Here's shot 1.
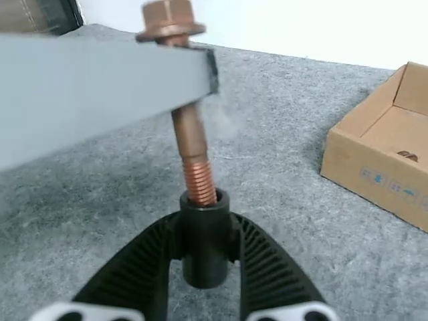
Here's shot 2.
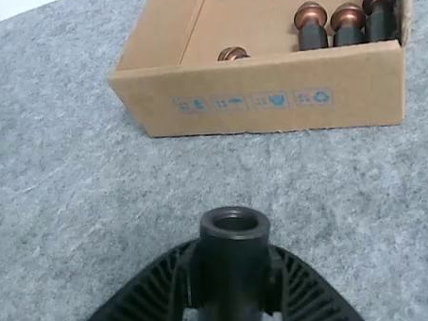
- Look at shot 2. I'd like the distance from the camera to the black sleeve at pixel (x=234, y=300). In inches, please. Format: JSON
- {"estimate_in": 4.5}
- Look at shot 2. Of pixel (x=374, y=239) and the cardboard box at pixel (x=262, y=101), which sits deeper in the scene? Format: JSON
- {"estimate": "cardboard box at pixel (x=262, y=101)"}
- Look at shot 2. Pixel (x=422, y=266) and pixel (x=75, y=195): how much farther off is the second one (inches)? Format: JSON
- {"estimate_in": 4.3}
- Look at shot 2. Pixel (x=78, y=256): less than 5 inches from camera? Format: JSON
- {"estimate": false}
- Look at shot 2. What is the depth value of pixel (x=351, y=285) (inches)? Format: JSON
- {"estimate_in": 6.8}
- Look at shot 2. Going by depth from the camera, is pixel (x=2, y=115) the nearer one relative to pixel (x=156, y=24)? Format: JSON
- {"estimate": false}
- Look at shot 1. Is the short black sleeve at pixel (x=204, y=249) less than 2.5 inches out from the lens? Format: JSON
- {"estimate": false}
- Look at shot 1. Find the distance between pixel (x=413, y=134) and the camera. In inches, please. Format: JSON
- {"estimate_in": 11.9}
